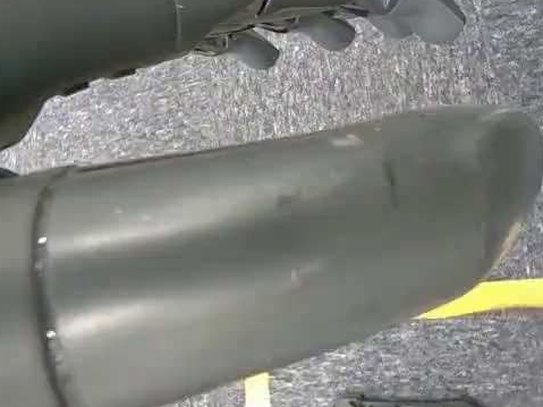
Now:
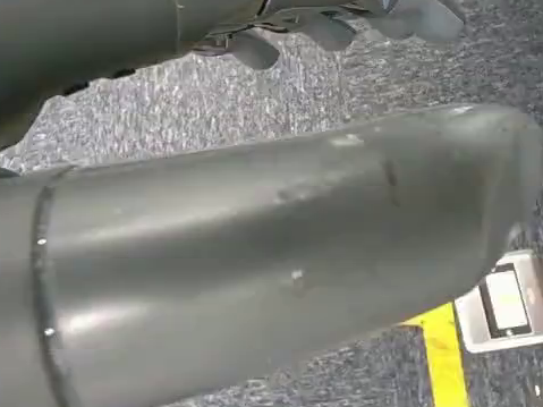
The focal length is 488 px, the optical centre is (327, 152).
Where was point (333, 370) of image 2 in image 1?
[476, 351]
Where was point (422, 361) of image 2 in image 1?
out of view
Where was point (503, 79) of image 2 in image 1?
out of view
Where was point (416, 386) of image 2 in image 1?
out of view
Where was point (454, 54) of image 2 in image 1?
out of view
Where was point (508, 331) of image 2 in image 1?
out of view
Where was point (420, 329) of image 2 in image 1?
out of view
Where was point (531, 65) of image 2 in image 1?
out of view
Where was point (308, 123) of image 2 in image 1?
[444, 83]
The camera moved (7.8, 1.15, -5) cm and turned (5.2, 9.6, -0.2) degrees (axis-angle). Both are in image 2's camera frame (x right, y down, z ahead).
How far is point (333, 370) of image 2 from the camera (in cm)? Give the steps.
Match in image 1: (476, 351)
Lens distortion: small
Without the rotation = (476, 351) rotated by (-5.2, -9.6, 0.2) degrees = (394, 397)
Disparity in x = 394 - 333 = 61 px
Pixels from centre = 394 - 327 = 67 px
Depth = (focal length * move right - pixels from centre * move ahead) / disparity = (488 * 7.8 - 67 * (-5)) / 61 = (3806.4 - (-335)) / 61 = 4141.4 / 61 = 67.9 cm
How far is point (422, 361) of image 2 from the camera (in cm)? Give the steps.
Match in image 1: out of view, so can't triangulate
Depth ≈ 64.1 cm
